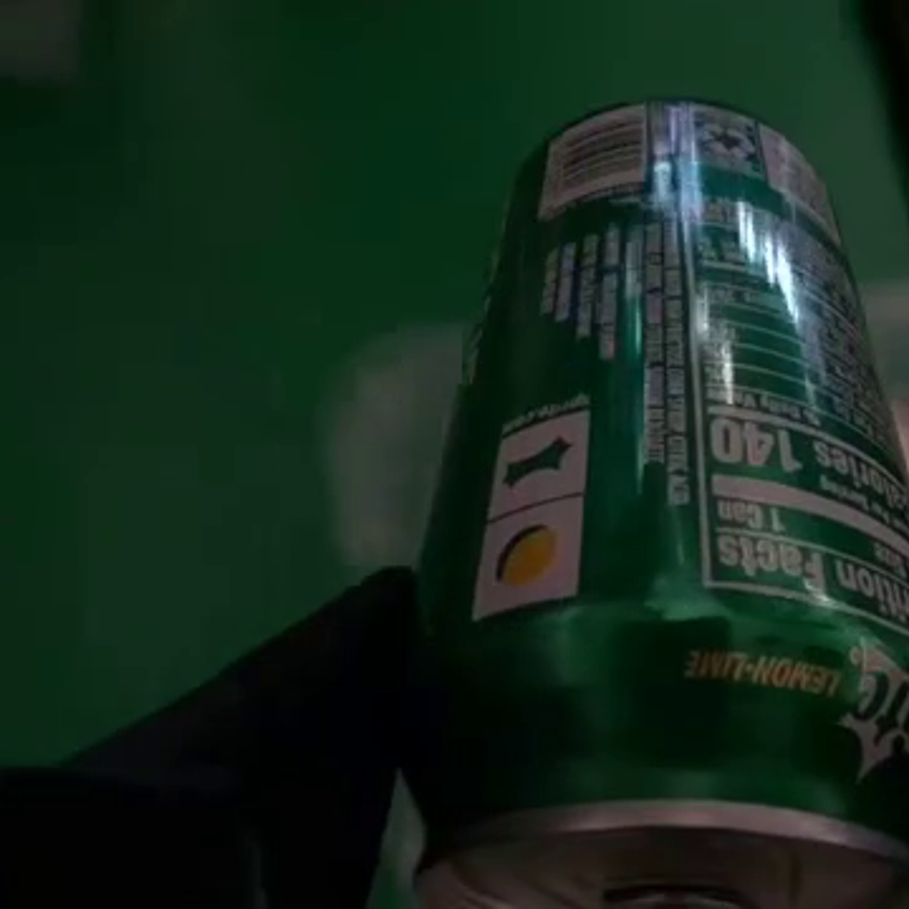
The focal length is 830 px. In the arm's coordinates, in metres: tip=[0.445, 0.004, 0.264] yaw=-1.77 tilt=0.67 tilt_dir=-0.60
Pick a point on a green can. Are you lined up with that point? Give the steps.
Green can: at (677, 506)
Spot straight below the gripper: (646, 598)
Offset right in the image: about -0.009 m, after correcting for the viewing angle (in raw pixels, the point is right of the landing spot)
Offset up in the image: about 0.006 m
Image right, in the arm's axes = (cos(yaw), sin(yaw)) = (cos(-1.77), sin(-1.77)) = (-0.198, -0.980)
Image up, in the arm's axes = (-sin(yaw), cos(yaw)) = (0.980, -0.198)
Move = offset right * image right + offset up * image up = -0.009 * (-0.198, -0.980) + 0.006 * (0.980, -0.198) = (0.008, 0.008) m
New position = tip + move = (0.445, 0.004) + (0.008, 0.008) = (0.453, 0.012) m
Distance to move = sqrt(0.008^2 + 0.008^2) = 0.011 m
Lined up (within 0.02 m)? 0.011 < 0.02, so yes
